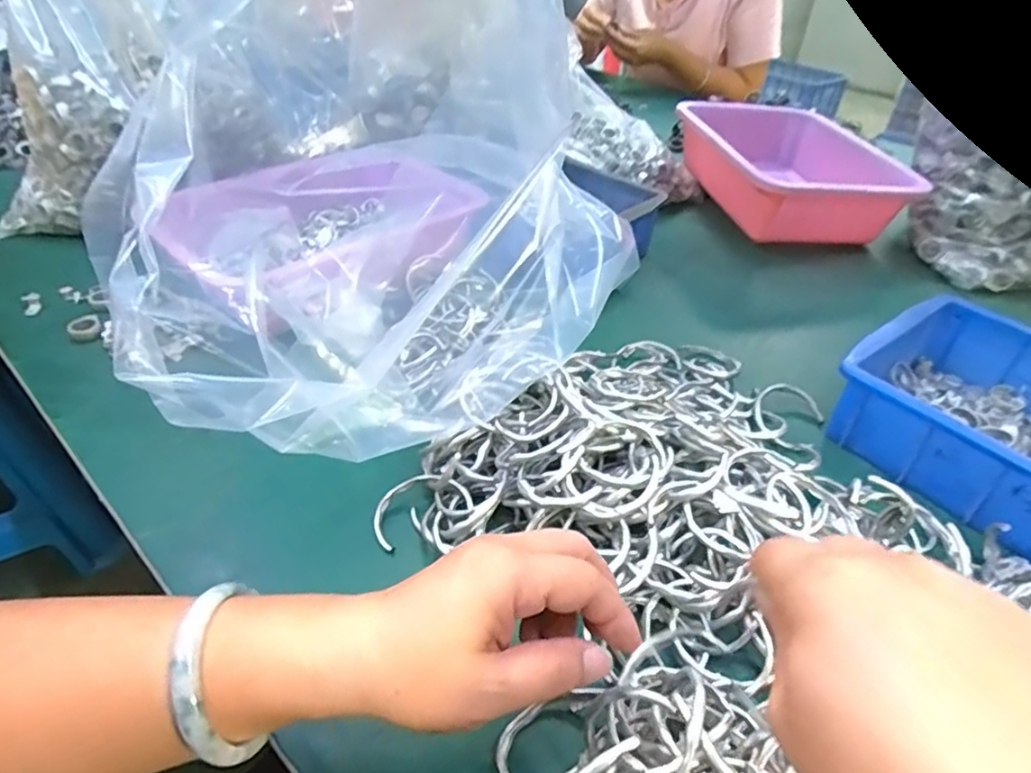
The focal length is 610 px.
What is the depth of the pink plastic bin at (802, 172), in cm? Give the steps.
Endpoints: (688, 169), (931, 185)
Real span ~ 31.8 cm
Span in the image = sqrt((931 - 688)**2 + (185 - 169)**2) = 244 px
Distance = focal length * real span / span in the image = 610 * 31.8 / 244 = 79.5 cm
